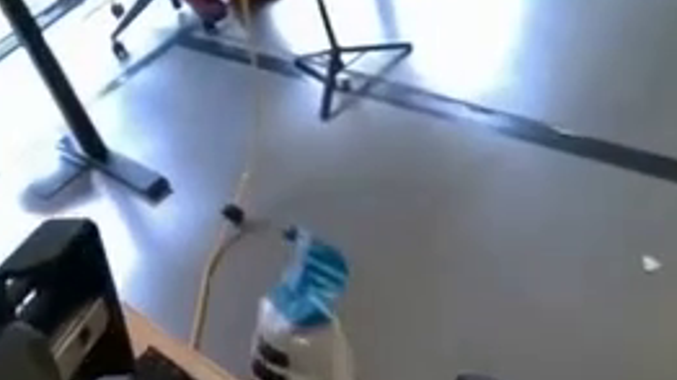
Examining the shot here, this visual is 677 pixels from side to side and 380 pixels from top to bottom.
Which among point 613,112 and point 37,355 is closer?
point 37,355

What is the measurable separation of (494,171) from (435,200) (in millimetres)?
168

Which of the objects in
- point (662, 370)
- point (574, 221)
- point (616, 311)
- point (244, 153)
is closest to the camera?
point (662, 370)

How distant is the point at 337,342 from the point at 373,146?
2347 mm

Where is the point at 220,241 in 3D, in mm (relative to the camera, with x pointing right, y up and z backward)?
(-330, -144, -2310)

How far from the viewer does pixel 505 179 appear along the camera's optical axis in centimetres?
220.4

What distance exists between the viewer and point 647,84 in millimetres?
2343

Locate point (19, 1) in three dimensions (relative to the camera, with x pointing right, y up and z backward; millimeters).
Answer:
(-906, 537, -2325)

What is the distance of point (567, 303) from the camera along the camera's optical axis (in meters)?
1.840

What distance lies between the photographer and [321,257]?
0.126 metres

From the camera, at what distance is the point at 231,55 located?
3.119 m

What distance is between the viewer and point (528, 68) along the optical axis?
8.348ft

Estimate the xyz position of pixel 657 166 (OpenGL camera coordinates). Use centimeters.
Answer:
(74.0, 4.9, -209.2)

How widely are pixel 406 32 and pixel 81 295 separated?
8.989ft

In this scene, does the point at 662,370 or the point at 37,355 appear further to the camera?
the point at 662,370

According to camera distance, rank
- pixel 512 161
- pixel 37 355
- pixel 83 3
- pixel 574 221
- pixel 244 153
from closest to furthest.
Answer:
pixel 37 355
pixel 574 221
pixel 512 161
pixel 244 153
pixel 83 3

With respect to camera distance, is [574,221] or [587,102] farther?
[587,102]

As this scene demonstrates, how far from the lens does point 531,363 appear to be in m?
1.741

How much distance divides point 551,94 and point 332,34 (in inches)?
30.72

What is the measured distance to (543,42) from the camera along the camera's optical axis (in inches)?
103.50

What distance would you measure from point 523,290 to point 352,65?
117.3cm

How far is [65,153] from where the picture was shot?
290.6cm

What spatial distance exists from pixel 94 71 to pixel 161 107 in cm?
55.4
